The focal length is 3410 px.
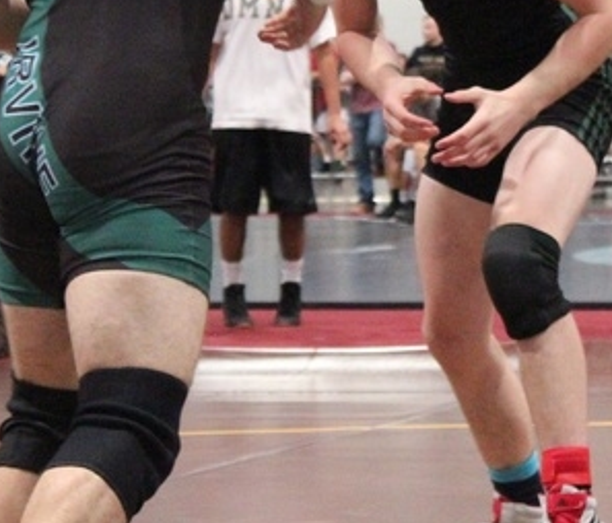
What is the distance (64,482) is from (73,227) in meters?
0.39

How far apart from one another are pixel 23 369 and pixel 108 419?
1.54 feet

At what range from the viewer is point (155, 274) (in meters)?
4.47

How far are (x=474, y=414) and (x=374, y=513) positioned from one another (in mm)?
804

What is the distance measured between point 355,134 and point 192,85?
63.4ft

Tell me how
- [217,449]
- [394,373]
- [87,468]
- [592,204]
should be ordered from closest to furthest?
[87,468] < [217,449] < [394,373] < [592,204]

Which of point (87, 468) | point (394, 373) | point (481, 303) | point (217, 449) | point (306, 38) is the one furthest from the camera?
point (394, 373)

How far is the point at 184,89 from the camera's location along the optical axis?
4.57m

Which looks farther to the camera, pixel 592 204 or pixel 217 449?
pixel 592 204

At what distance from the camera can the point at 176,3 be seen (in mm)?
4585

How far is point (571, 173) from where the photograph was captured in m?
6.06

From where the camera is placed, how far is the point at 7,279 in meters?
4.81

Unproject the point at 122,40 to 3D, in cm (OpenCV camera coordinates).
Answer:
(-24, -29, 454)

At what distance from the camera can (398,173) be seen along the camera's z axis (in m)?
21.6

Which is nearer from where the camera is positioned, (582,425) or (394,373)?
(582,425)

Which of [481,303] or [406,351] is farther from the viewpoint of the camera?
[406,351]

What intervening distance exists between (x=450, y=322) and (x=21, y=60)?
1806 millimetres

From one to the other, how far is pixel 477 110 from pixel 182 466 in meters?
2.46

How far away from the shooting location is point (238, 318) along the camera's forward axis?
42.3ft

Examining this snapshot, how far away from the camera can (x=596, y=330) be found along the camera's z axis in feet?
41.2

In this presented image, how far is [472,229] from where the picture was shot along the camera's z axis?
6258 millimetres

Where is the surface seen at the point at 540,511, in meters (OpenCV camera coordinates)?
(0.45, 0.47, 6.48)

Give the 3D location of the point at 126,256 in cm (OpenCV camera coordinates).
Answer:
(-23, -1, 447)
